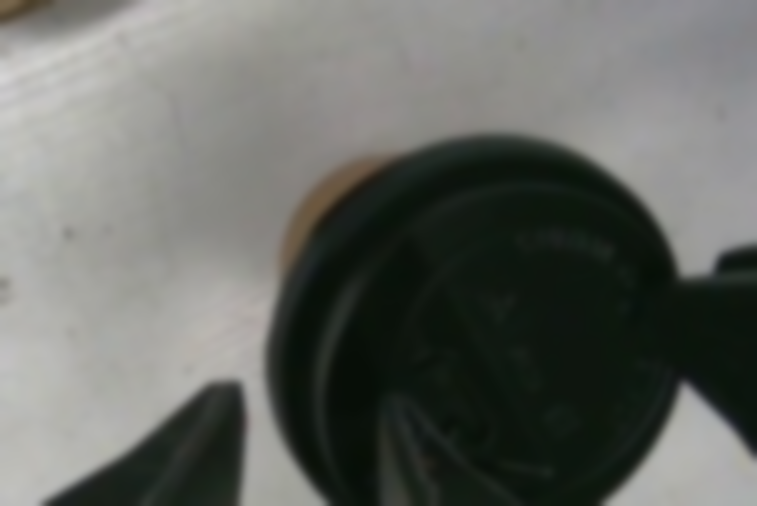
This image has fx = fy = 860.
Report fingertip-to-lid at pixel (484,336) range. about 3.8 centimetres
